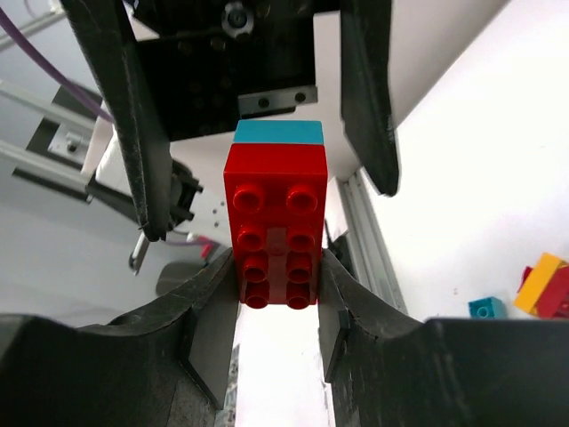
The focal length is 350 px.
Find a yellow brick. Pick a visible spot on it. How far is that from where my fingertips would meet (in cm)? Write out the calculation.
Where the fingertips would meet: at (278, 255), depth ≈ 14.9 cm
Yellow brick: at (540, 276), depth ≈ 35.0 cm
Ahead = object depth − fingertip depth = 35.0 − 14.9 = 20.1 cm
Right of the fingertips ≈ 25.7 cm
Down from the fingertips ≈ 4.7 cm
Straight-line distance = √(ahead² + right² + down²) = √(20.1² + 25.7² + 4.7²) = 33.0 cm
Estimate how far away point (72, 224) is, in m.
2.68
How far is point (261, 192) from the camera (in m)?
0.11
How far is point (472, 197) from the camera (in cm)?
49.8
